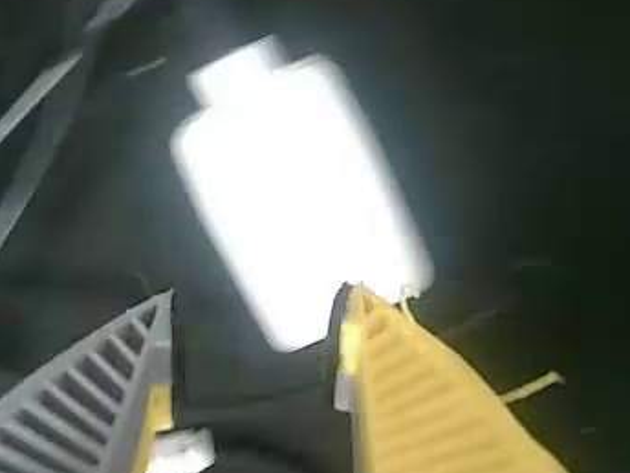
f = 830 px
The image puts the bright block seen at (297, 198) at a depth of 16.8 centimetres.
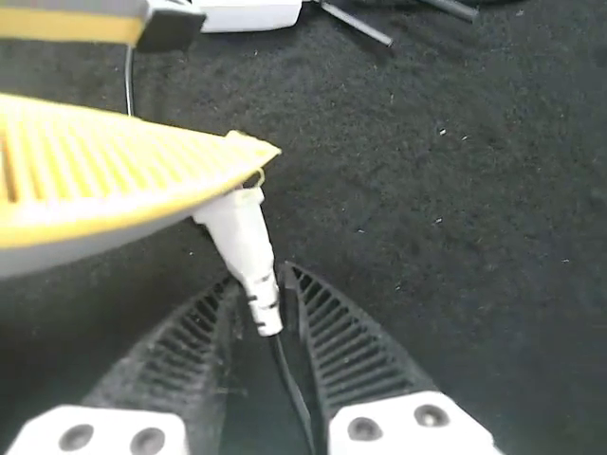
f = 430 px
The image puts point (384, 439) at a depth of 6.9 centimetres.
